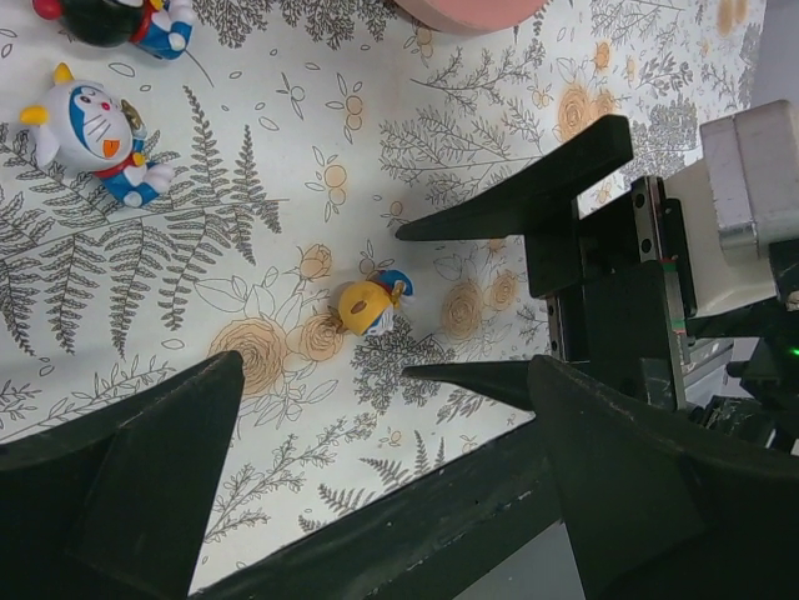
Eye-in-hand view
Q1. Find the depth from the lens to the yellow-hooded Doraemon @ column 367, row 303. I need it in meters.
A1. 0.239

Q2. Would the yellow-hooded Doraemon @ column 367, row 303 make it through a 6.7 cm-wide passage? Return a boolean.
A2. true

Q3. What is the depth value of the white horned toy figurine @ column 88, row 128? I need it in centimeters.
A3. 15.3

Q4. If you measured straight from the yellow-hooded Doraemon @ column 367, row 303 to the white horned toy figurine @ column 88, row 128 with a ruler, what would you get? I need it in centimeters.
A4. 13.3

